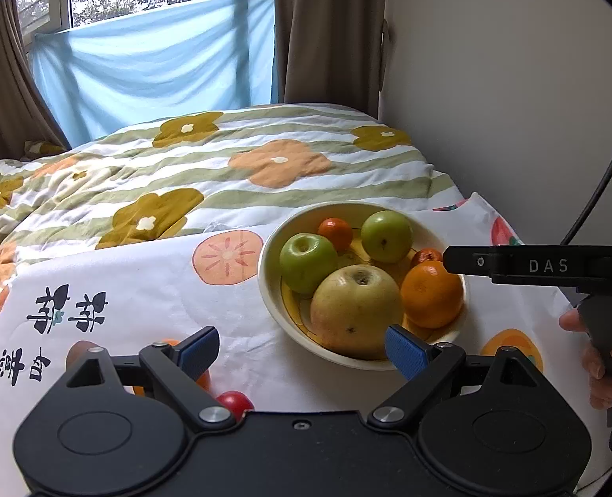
Estimate how far from the lens point <99, 277> is. Answer in cm. Roughly is fine. Just the number.
Answer:
28
Judge whether point <288, 41> lies more than 300 cm away from the camera. Return a boolean.
Answer:
false
Pick the nearer of point <153, 301> and point <345, 447>.
Answer:
point <345, 447>
What's the range from the camera to point <306, 74> in cm? Roughly is fine. Just the number.
Answer:
123
What distance separates point <135, 419> from the camera in cm? Roughly is fine. Just the number.
Answer:
5
How far does point <267, 231> lie from the point of view of this shot in cm? Roughly is fine. Just the number.
Answer:
34
